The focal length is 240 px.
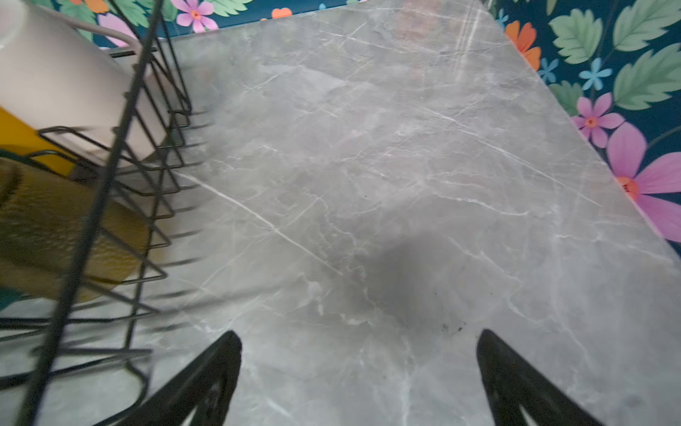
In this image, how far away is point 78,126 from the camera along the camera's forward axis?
182 mm

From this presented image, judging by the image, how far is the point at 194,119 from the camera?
0.288 m

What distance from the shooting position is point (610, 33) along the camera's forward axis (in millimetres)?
262

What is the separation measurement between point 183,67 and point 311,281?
0.340 m

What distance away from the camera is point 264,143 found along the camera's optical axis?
0.874 ft

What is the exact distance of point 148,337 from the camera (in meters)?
0.190

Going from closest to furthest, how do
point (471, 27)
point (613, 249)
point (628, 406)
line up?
point (628, 406)
point (613, 249)
point (471, 27)

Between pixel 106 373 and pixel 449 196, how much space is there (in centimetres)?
30.9

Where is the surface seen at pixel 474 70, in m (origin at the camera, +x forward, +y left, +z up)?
(0.300, -0.147, 0.158)

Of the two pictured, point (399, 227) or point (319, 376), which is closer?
point (319, 376)

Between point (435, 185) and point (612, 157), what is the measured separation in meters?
0.237

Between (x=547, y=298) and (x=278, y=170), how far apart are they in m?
0.261

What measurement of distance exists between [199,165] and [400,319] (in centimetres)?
25.1

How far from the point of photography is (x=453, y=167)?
24.1cm

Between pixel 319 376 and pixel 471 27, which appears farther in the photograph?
pixel 471 27

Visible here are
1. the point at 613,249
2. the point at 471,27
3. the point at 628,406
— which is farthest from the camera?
the point at 471,27

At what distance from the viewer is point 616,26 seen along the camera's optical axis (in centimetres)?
25.5

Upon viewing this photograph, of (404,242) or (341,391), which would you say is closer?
(341,391)

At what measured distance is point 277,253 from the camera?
0.214m

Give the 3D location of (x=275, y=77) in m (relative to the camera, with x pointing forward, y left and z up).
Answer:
(0.312, 0.106, 0.157)

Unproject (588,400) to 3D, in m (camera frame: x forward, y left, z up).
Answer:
(0.160, -0.155, -0.124)

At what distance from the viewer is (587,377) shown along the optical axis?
0.541ft

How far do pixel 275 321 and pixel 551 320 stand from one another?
212 millimetres
